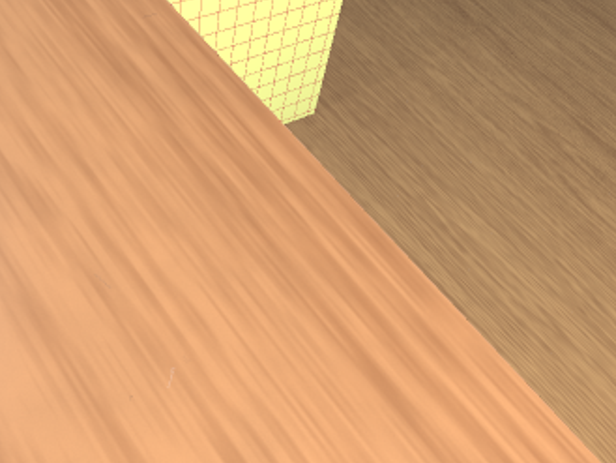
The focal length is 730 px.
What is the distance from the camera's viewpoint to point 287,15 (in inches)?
58.81

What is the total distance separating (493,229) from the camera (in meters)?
1.636

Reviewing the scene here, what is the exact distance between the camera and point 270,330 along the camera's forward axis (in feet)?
1.010

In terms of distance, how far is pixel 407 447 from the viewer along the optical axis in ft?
0.930

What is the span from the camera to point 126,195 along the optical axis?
1.126 feet

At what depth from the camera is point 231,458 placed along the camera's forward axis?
26.5 cm

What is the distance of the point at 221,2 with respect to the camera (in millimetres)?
1361

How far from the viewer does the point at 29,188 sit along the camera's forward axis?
0.335 m
